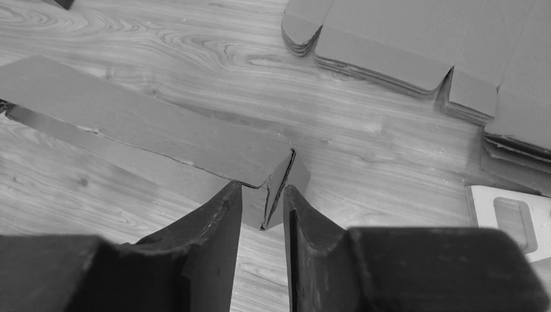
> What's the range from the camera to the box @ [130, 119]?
20.0 cm.
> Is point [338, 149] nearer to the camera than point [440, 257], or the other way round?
Point [440, 257].
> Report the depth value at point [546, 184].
29.3 cm.
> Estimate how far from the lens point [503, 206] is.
32.4 cm.
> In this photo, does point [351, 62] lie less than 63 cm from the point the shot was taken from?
Yes.
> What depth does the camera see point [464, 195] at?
33.5 cm.
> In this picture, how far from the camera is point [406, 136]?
35.9 cm.
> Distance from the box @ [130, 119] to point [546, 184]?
40.7 cm.
